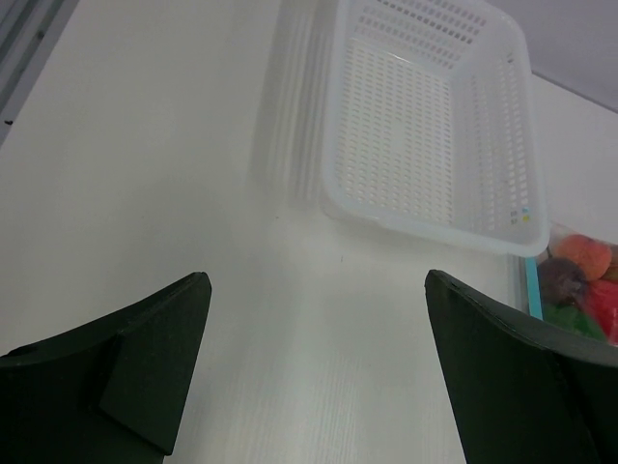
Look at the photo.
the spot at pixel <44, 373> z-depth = 6.1 centimeters
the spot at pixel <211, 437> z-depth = 33.1 centimeters
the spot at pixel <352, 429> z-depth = 37.4 centimeters
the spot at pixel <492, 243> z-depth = 37.2 centimeters
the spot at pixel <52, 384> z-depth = 6.3 centimeters
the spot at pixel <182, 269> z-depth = 36.5 centimeters
